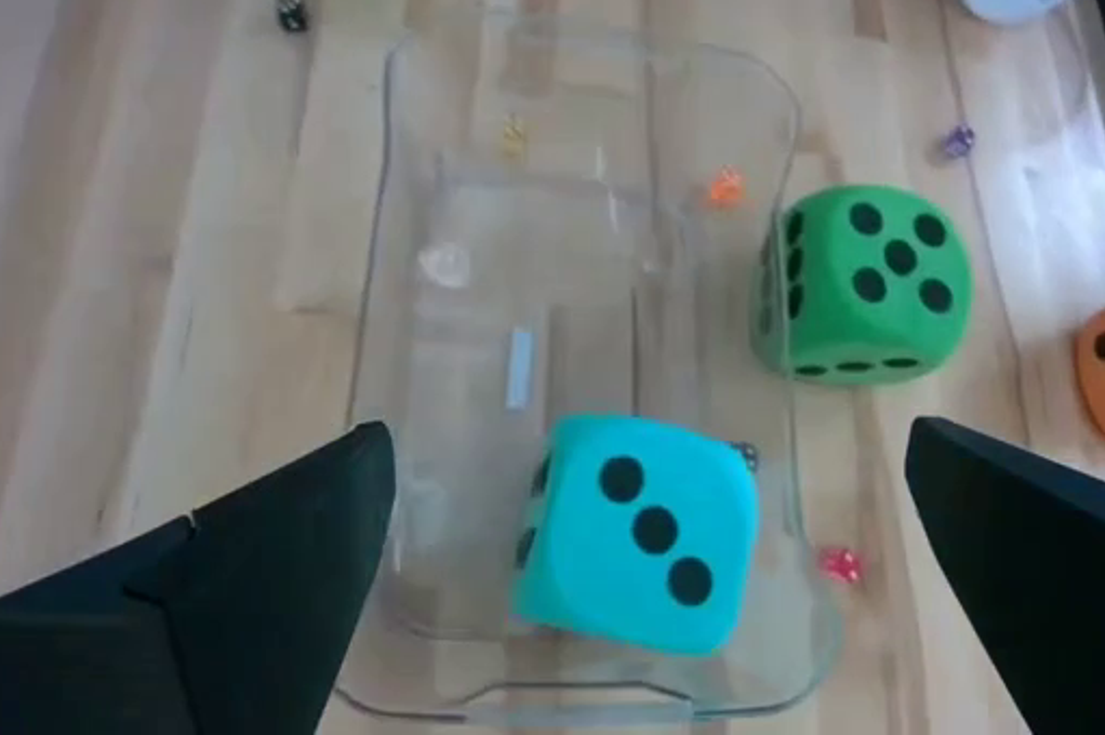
Q: I'm about to grab the green die located at x=863, y=277. How wide is it in centimeters? Just the number.
A: 10
Q: The tiny purple die located at x=961, y=137 to the green die located at x=863, y=277, how far in centimeters? Just the number.
A: 20
Q: How far is the teal die located at x=638, y=539 from me, looking through this camera in centimeters? Just the number.
A: 25
Q: Which of these two is further from the camera: the tiny purple die located at x=961, y=137, the small black die located at x=293, y=14?
A: tiny purple die
